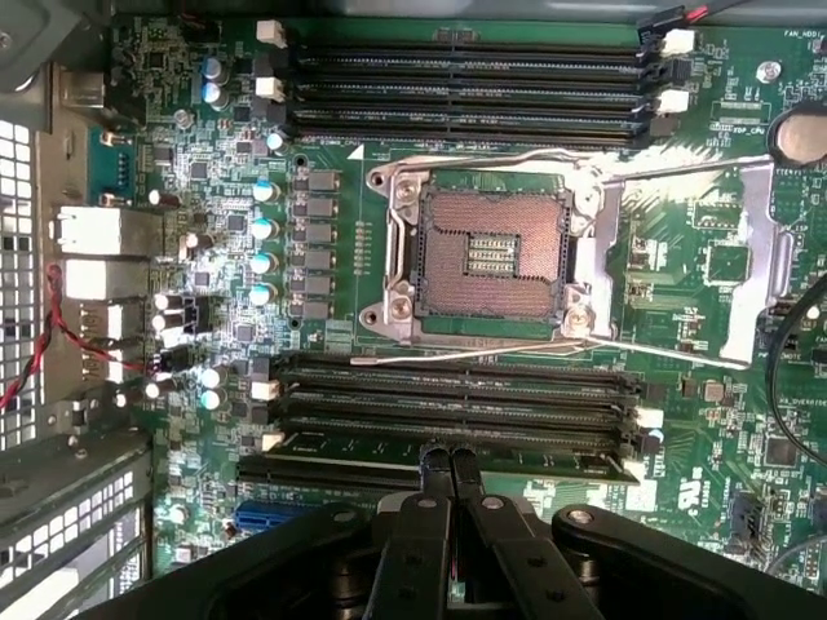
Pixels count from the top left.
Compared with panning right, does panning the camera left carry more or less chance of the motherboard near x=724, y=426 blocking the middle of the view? less
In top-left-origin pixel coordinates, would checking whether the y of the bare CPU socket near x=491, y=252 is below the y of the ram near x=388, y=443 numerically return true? yes
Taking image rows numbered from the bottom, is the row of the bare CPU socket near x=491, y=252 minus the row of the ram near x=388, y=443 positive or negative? positive
